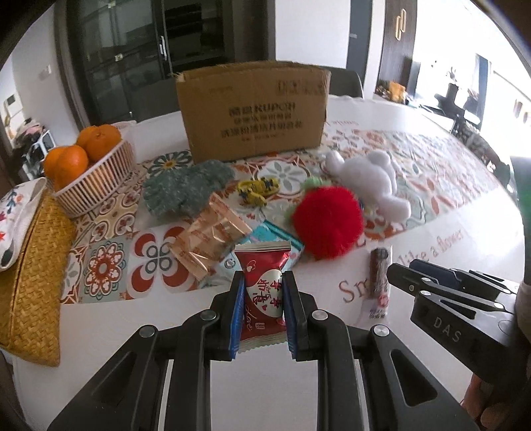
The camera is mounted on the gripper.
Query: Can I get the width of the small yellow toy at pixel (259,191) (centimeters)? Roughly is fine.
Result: 4 centimeters
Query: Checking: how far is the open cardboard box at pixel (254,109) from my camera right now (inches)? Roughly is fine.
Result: 10 inches
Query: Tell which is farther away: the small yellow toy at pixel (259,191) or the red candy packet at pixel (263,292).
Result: the small yellow toy
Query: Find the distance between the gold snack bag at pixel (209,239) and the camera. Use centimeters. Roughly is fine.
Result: 20 centimeters
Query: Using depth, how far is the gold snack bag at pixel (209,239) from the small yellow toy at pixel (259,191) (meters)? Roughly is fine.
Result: 0.10 meters
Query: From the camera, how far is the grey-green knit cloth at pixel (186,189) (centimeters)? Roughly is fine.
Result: 25 centimeters
